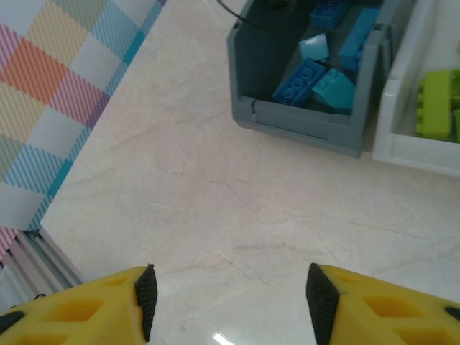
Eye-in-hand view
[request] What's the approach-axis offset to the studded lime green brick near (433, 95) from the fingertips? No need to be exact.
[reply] Around 8 in
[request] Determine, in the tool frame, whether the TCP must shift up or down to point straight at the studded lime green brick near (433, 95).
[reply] Up
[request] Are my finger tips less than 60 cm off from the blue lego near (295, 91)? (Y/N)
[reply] Y
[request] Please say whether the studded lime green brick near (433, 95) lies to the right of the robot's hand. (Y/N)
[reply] Y
